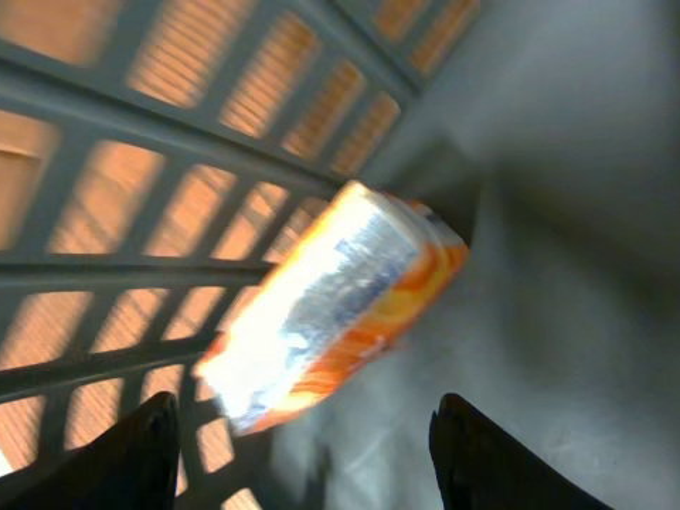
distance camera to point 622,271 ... 12.8 cm.
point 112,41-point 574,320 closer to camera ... Point 112,41.
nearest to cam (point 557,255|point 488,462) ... Point 488,462.
